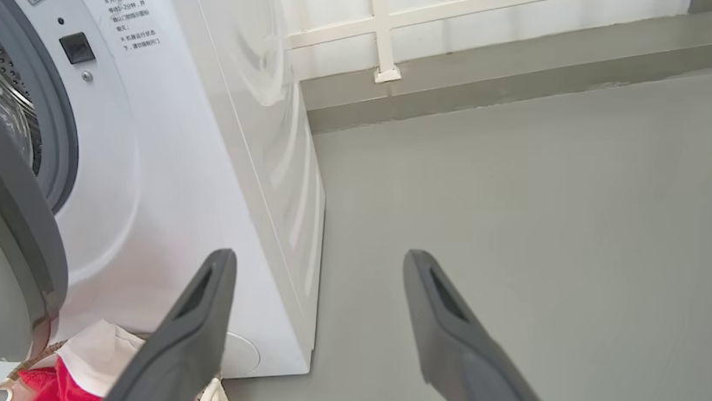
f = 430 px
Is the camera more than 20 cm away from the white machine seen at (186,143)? Yes
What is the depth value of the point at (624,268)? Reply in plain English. Relative to the camera, the point at (624,268) sits at a depth of 67.0 cm.
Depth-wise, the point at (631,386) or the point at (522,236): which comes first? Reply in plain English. Of the point at (631,386) and the point at (522,236), the one in front from the camera's view is the point at (631,386).
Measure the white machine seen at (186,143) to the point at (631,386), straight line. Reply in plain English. The vector from the white machine seen at (186,143) to the point at (631,386) has a length of 56.7 cm.
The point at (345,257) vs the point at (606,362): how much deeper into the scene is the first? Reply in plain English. Along the optical axis, the point at (345,257) lies beyond the point at (606,362) by 22.8 cm.
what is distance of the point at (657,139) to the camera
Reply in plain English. The point at (657,139) sits 91.2 cm from the camera.
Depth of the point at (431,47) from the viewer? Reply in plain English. Seen from the camera, the point at (431,47) lies at a depth of 132.9 cm.
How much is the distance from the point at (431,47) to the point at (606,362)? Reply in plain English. In the real scene, the point at (431,47) and the point at (606,362) are separated by 102.8 cm, point to point.
